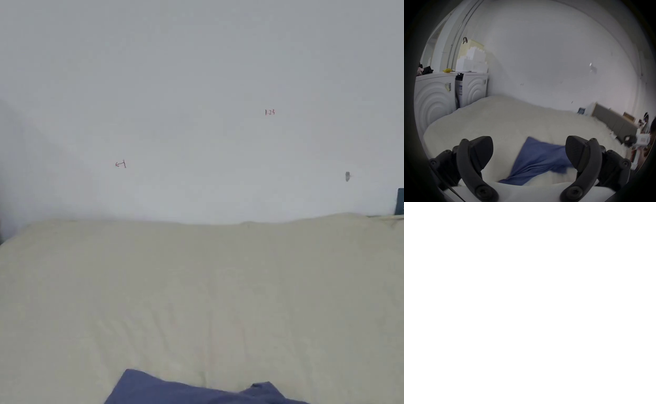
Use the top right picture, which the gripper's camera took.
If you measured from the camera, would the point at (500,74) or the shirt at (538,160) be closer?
The shirt at (538,160) is in front.
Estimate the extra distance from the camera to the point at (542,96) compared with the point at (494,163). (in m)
The point at (542,96) is farther by 1.048 m.
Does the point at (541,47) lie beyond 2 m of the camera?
No
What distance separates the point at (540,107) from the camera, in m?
The camera is 1.134 m from the point at (540,107).
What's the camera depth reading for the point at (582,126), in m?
The point at (582,126) sits about 0.785 m away.
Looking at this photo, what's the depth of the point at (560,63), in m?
The camera is 1.132 m from the point at (560,63).
